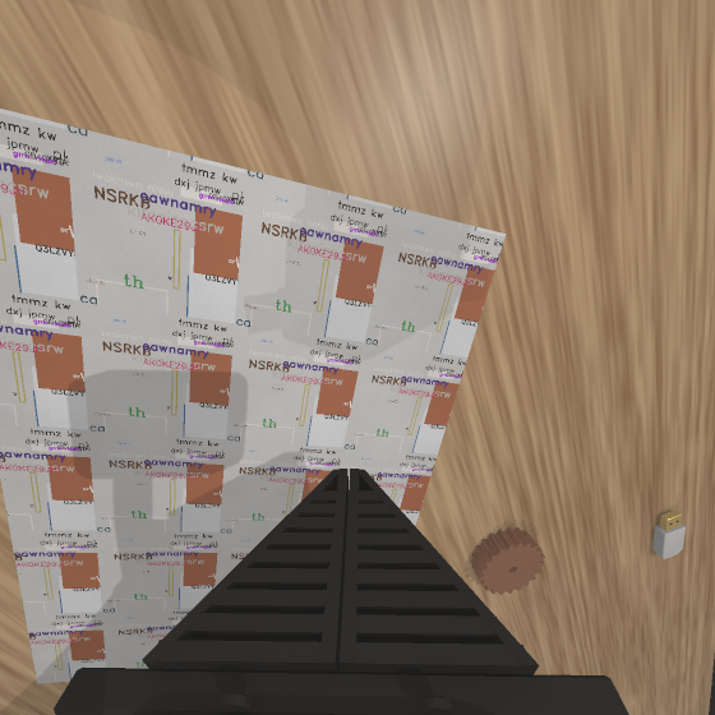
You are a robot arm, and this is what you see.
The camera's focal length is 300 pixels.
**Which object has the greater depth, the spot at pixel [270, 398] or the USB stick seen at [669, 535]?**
The USB stick seen at [669, 535].

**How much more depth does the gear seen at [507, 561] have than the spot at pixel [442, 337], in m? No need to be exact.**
0.04 m.

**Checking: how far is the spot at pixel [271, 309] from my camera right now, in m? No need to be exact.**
0.13 m.

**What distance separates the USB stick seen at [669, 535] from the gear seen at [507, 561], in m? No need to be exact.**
0.13 m.

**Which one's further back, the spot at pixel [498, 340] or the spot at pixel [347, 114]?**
The spot at pixel [498, 340].

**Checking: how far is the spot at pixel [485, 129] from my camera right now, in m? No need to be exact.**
0.12 m.

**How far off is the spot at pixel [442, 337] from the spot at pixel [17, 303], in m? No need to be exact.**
0.18 m.

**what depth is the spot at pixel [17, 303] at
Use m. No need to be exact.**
0.12 m.

